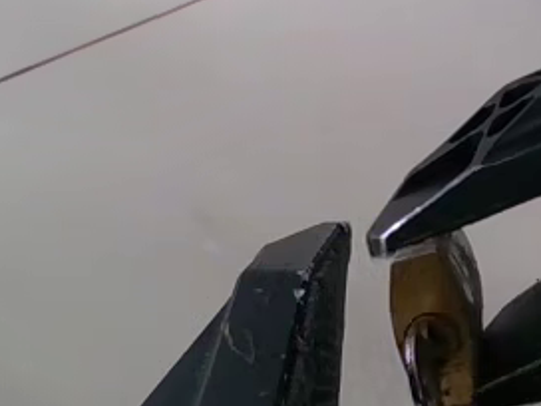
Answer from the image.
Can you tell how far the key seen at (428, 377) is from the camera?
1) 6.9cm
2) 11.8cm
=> 2
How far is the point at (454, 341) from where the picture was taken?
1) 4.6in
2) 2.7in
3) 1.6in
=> 1
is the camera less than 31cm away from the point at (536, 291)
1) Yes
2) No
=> 1
